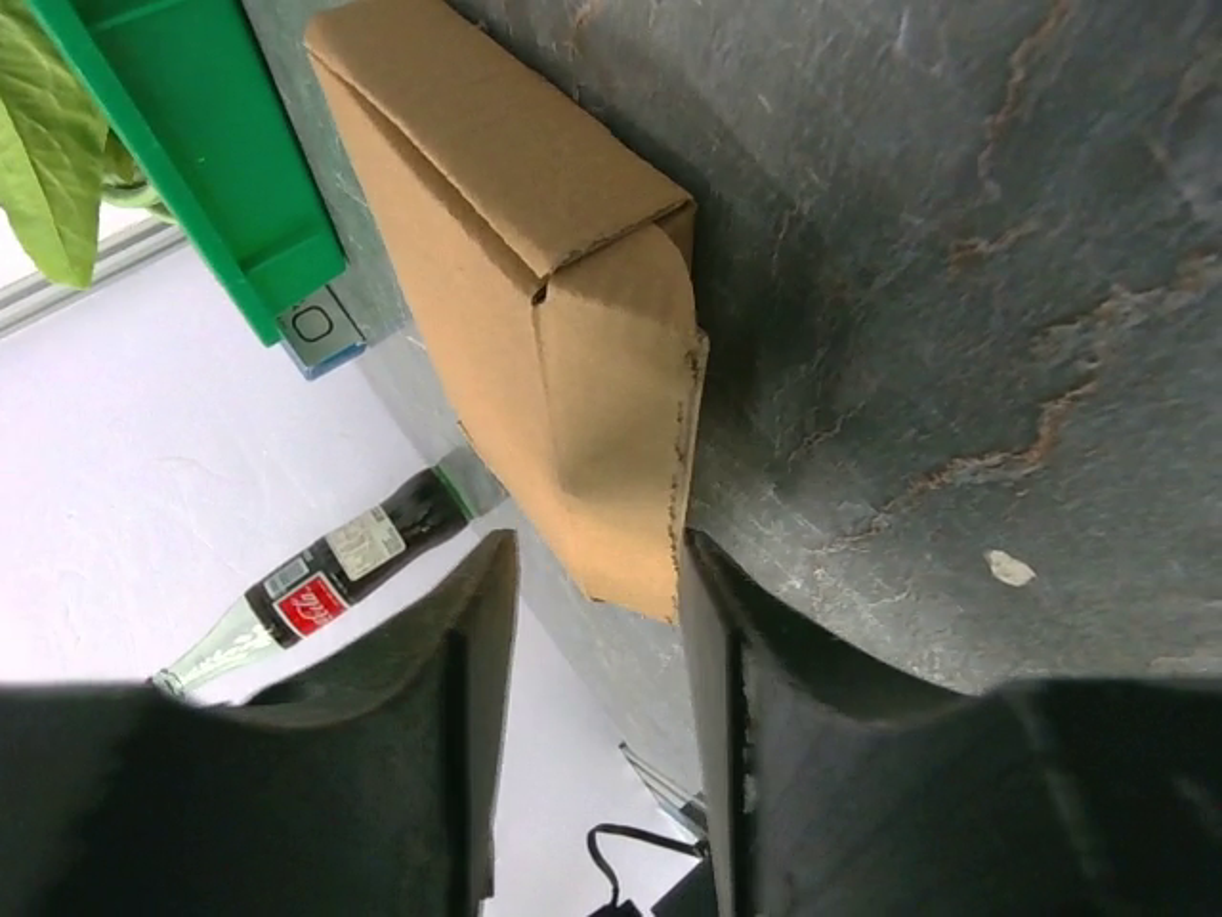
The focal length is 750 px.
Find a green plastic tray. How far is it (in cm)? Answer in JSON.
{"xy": [176, 71], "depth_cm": 27.0}
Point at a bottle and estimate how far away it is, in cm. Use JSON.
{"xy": [346, 564], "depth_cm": 60.5}
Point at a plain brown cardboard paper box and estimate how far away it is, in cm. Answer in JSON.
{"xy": [541, 247], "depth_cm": 10.1}
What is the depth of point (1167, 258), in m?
0.064
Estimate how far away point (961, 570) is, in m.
0.115
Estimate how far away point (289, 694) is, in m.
0.074
